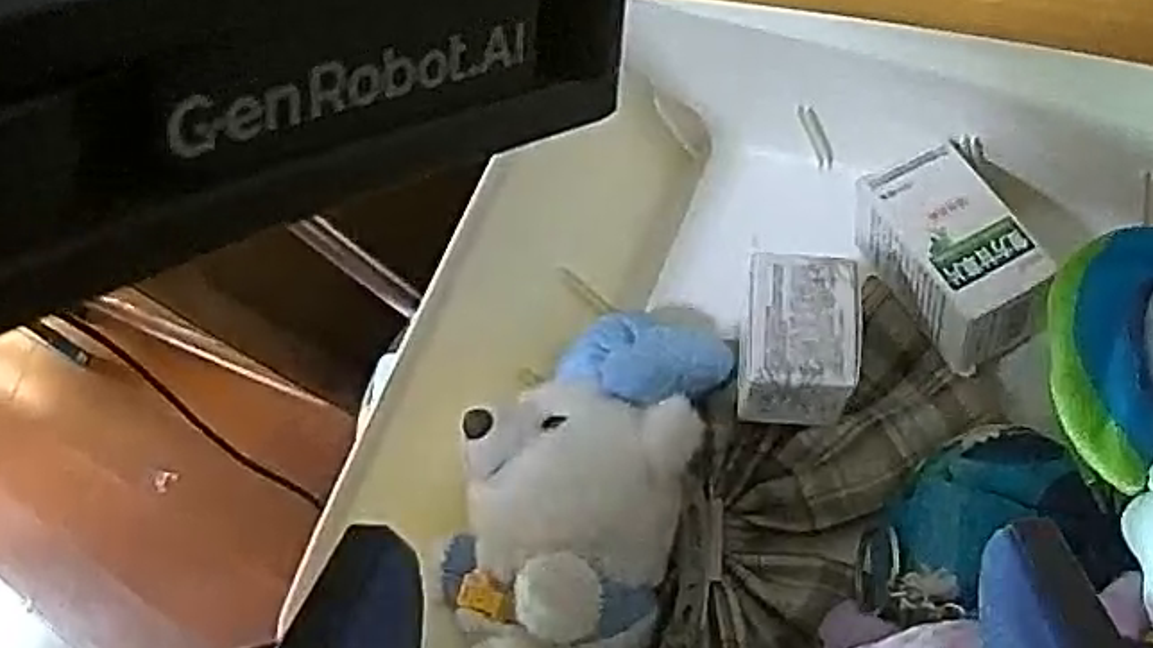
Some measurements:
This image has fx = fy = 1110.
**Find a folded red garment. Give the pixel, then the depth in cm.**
I don't see the folded red garment anywhere in the frame.

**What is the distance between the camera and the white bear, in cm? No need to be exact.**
Around 30 centimetres.

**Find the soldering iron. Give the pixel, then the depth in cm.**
This photo doesn't show any soldering iron.

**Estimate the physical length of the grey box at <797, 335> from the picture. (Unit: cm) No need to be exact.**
Best guess, 5 centimetres.

